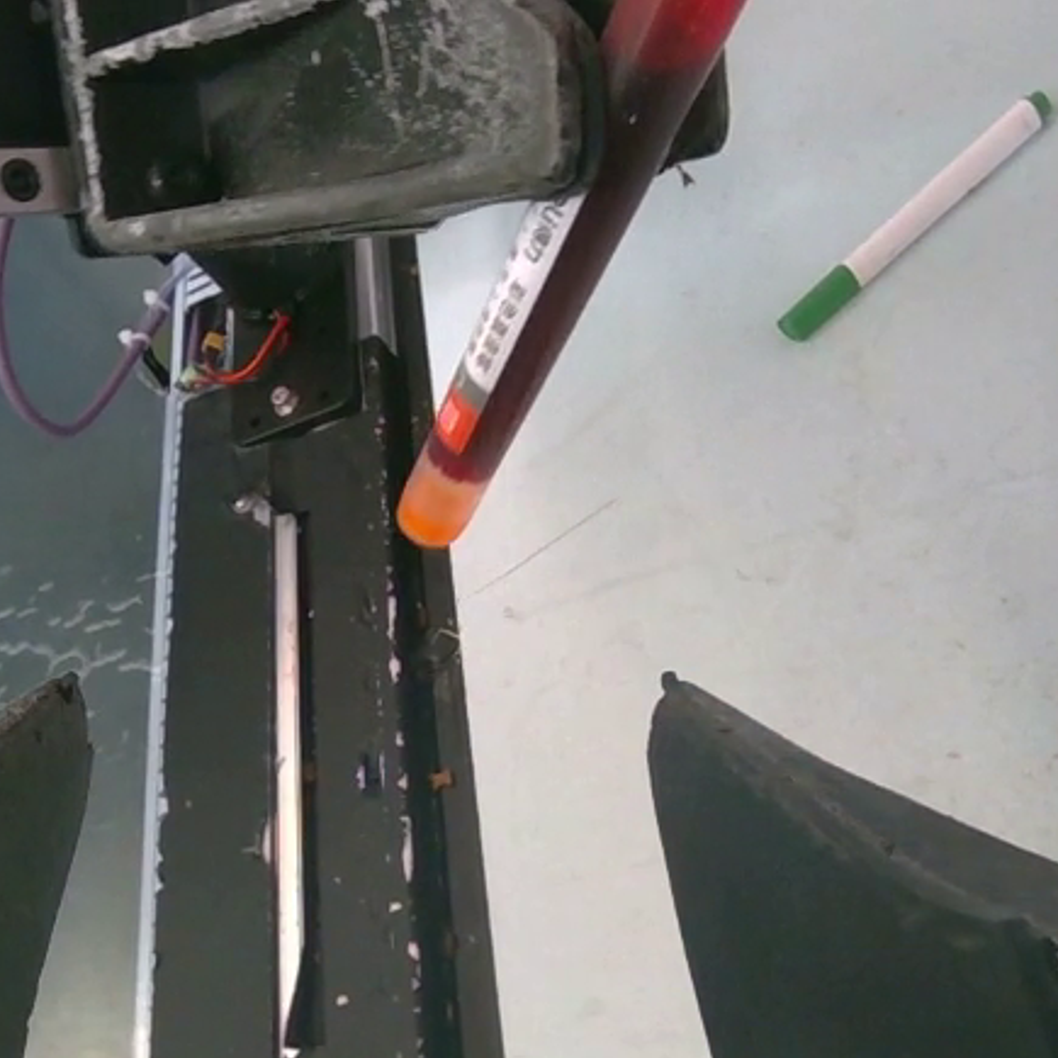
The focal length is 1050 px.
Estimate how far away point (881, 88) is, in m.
0.428
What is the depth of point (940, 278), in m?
0.383
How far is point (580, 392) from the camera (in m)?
0.443
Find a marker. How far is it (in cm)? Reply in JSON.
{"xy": [1025, 117], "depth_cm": 38.3}
